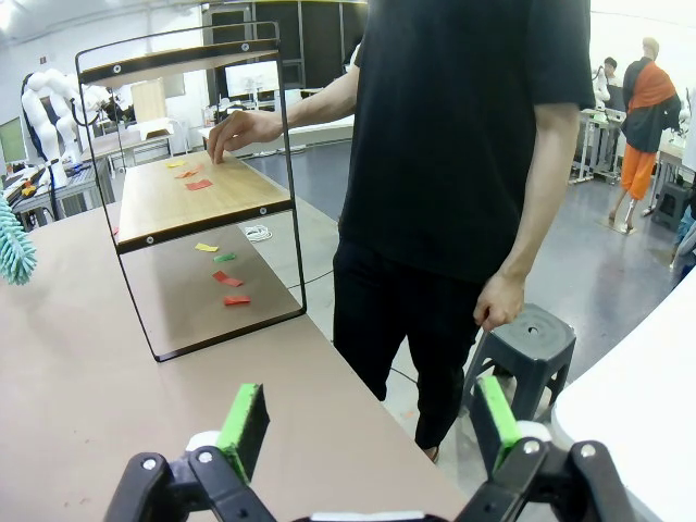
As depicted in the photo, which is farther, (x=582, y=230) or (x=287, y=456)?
(x=582, y=230)

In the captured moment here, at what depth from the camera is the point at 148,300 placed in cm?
56.1

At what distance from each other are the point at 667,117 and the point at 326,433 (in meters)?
3.14

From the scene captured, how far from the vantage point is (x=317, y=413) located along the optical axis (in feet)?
1.24

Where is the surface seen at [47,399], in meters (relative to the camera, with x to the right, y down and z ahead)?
(-0.380, 0.160, 0.368)

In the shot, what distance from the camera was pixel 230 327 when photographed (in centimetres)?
50.0

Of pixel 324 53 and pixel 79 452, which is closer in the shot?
pixel 79 452

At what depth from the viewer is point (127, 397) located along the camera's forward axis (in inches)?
15.22

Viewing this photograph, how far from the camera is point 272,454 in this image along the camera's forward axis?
33.2 centimetres

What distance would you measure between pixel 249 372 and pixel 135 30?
20.046 feet

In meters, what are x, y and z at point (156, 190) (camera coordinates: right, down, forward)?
(-0.281, -0.119, 0.514)

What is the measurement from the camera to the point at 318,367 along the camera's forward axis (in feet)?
1.42

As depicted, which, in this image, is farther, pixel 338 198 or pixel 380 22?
pixel 338 198

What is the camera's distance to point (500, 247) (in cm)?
55.3

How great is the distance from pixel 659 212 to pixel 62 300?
382.1 cm

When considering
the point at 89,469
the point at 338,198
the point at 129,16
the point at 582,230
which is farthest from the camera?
the point at 129,16

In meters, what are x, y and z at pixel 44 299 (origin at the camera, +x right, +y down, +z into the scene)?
(-0.569, 0.051, 0.570)

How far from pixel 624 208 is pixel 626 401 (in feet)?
11.29

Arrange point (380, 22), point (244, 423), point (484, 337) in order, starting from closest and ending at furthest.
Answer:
point (244, 423) < point (380, 22) < point (484, 337)

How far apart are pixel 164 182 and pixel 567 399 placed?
0.62m

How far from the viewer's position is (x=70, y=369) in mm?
420

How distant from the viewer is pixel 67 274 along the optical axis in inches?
25.48

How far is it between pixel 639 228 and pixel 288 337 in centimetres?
322.8
